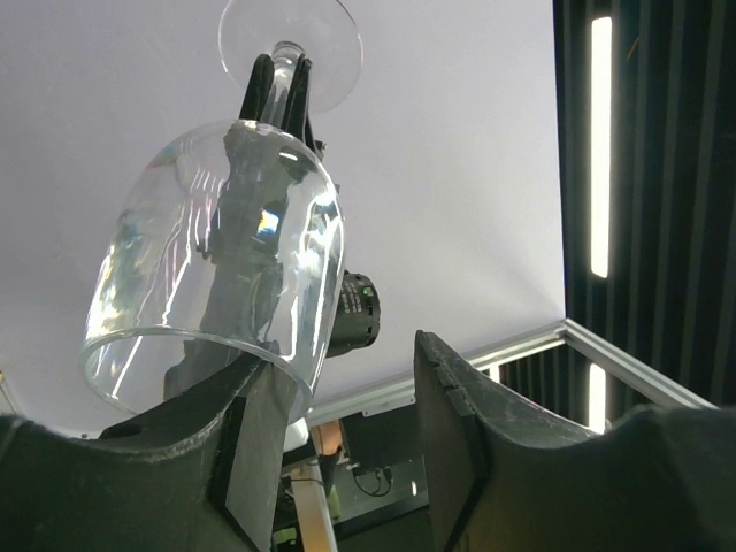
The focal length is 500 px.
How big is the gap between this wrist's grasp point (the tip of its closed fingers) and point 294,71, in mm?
121

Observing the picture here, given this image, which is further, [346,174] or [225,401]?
[346,174]

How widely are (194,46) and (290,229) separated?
0.602m

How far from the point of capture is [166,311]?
121 millimetres

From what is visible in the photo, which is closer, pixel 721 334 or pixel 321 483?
pixel 321 483

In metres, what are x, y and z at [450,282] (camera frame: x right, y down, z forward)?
(0.140, 0.011, 0.853)

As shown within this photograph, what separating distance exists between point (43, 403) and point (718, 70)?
6.719 feet

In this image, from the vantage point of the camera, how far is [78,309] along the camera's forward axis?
0.693m

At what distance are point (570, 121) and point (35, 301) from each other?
2.301 meters

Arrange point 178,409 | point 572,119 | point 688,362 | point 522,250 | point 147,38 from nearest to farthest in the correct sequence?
point 178,409 < point 147,38 < point 522,250 < point 688,362 < point 572,119

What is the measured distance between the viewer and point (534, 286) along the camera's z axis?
2.977ft

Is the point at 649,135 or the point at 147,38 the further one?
the point at 649,135

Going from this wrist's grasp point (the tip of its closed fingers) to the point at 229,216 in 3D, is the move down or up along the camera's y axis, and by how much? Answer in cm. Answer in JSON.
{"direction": "up", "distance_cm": 3.4}

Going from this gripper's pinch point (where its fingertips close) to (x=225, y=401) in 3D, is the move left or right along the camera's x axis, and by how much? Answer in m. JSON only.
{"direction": "left", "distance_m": 0.020}

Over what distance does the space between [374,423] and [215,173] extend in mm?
905

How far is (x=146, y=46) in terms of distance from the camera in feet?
2.009

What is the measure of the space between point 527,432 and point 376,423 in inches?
37.35

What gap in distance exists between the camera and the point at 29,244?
645 mm

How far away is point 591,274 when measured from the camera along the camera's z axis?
2527 millimetres

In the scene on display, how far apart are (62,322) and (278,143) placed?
68.7cm

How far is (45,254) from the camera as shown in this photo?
655 mm

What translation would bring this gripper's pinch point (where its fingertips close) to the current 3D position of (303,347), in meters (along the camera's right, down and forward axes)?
(-0.012, 0.000, -0.017)

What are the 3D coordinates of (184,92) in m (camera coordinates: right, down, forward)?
(-0.240, -0.239, 0.642)

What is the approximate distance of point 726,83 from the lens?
64.22 inches

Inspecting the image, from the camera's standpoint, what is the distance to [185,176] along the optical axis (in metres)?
0.139

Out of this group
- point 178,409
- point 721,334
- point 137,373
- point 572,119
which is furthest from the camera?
point 572,119

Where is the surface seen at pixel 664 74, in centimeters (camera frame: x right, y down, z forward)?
(108.6, -74.1, 182.7)
